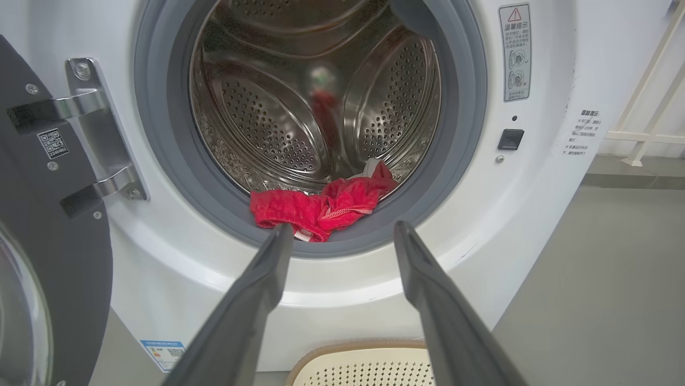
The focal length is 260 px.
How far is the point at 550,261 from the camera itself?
73.0 cm

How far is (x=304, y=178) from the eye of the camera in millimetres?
648

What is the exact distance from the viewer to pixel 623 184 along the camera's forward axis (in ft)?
3.731

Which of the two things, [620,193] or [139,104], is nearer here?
[139,104]

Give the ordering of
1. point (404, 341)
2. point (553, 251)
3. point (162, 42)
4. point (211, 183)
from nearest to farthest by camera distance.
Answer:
point (162, 42), point (211, 183), point (404, 341), point (553, 251)

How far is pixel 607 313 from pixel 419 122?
2.112 feet

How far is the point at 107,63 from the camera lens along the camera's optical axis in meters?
0.209

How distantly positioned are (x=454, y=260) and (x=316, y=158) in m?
0.407

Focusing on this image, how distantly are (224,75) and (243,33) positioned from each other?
9.2 centimetres

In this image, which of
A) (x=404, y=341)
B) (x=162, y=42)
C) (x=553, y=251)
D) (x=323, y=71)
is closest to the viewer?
(x=162, y=42)

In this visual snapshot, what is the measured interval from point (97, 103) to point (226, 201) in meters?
0.149

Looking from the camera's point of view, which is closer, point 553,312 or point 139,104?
point 139,104

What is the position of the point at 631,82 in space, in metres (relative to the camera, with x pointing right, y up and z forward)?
(0.269, 0.097, 0.226)

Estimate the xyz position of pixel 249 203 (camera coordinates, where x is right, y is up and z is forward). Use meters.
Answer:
(-0.123, -0.023, 0.349)

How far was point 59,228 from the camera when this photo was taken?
0.631 ft

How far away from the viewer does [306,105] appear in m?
0.587

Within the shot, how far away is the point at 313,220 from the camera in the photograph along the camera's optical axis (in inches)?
13.66

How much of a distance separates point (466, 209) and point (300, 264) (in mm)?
218

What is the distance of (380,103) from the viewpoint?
0.584 meters

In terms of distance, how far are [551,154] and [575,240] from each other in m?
0.795

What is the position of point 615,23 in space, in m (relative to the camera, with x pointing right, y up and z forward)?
(0.225, 0.135, 0.199)

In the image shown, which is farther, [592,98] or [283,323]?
[283,323]

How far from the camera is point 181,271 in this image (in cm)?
31.5
